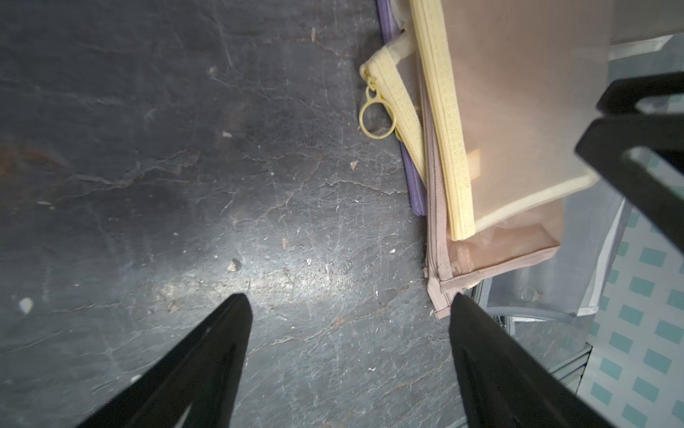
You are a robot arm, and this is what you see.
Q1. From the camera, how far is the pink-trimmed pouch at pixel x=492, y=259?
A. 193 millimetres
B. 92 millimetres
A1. A.

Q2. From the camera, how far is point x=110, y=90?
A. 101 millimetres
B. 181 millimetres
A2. A.

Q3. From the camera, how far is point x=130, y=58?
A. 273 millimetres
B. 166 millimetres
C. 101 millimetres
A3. C.

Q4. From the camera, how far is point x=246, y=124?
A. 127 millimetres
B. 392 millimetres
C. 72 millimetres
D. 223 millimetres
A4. A.

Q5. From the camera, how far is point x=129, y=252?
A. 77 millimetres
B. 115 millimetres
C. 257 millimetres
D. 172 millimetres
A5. B.

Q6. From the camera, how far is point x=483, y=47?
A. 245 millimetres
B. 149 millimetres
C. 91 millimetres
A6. B.

